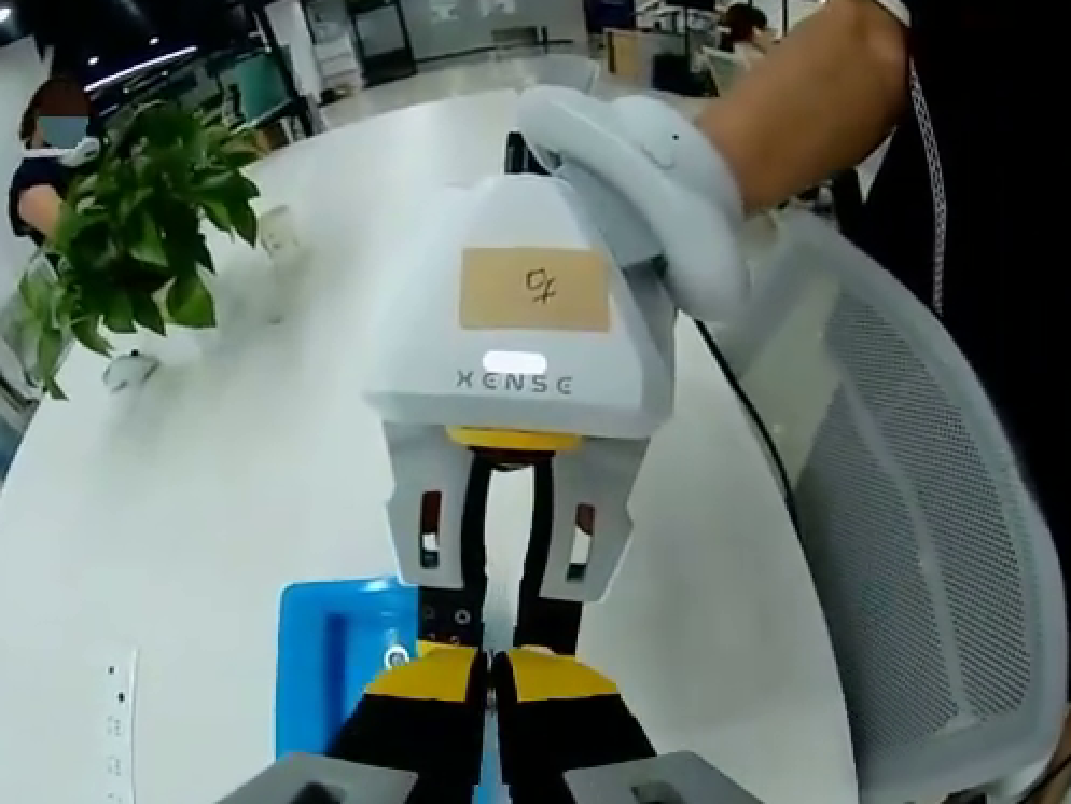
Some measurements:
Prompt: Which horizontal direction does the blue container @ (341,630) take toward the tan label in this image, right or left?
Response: right

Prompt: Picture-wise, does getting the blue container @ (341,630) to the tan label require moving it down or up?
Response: up

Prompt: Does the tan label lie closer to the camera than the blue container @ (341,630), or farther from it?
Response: closer

